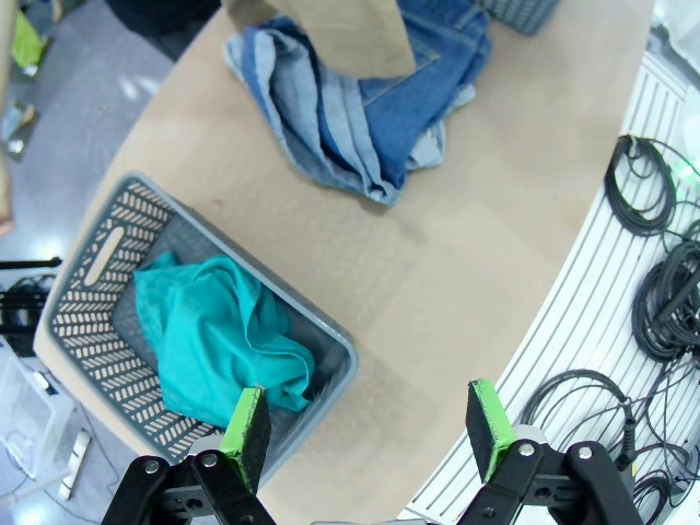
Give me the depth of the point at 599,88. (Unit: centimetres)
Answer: ~45 cm
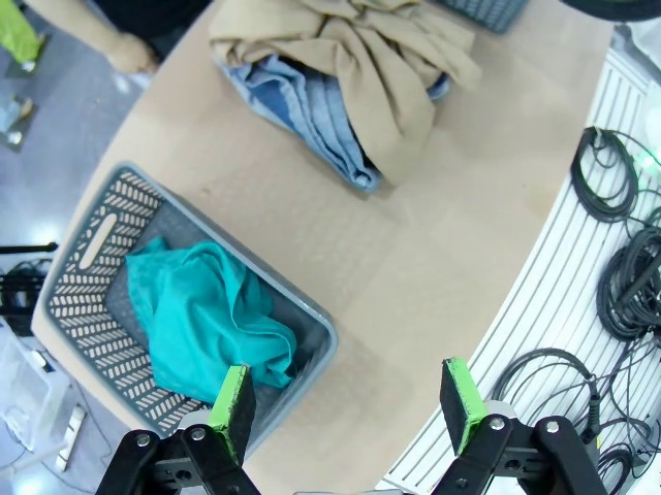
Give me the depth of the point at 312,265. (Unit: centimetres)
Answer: ~46 cm
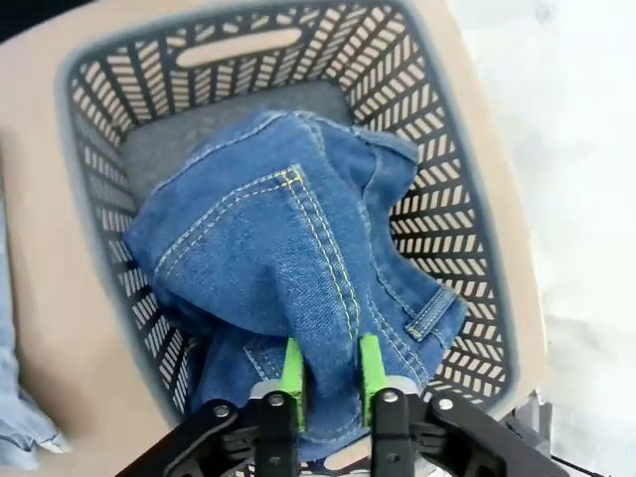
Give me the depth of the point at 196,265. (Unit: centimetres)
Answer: ~15 cm
